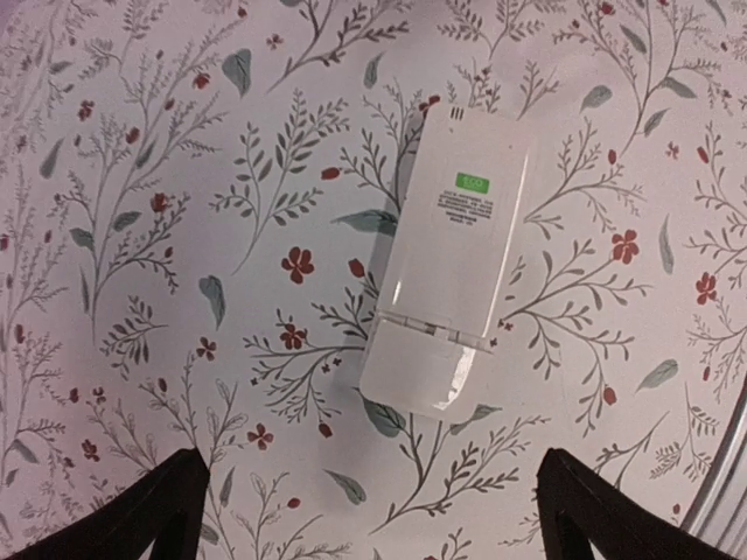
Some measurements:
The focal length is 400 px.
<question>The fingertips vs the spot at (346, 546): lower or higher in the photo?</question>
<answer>The fingertips are higher in the photo.</answer>
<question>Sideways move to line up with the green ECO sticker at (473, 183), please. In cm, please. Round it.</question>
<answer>Probably 4cm right.</answer>
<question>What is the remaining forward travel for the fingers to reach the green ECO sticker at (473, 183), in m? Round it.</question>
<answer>Still 0.11m.</answer>
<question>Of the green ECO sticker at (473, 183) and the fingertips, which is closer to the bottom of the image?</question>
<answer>The fingertips are nearer the bottom of the image than the green ECO sticker at (473, 183).</answer>
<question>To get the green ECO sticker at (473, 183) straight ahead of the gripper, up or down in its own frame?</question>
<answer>It's up in the gripper's frame.</answer>
